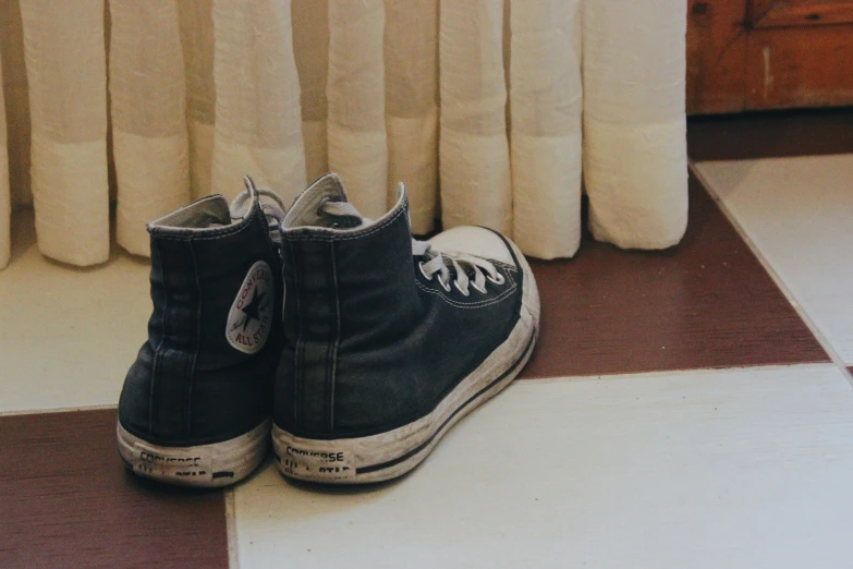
Q1. If I'm looking through this camera, how far away is the high-top sneaker near column 390, row 336? (Unit: cm)
A1. 91.8 centimeters

Q2. Not the pixel distance, the real one: how far is the black canvas sneaker near column 207, row 343 from the sneaker's white rubber sole near column 421, row 431? (Unit: cm)
A2. 14.8 centimeters

Q3. ok so the black canvas sneaker near column 207, row 343 and the white rubber toe cap near column 473, row 243, which one is further away from the camera in this shot
A3. the white rubber toe cap

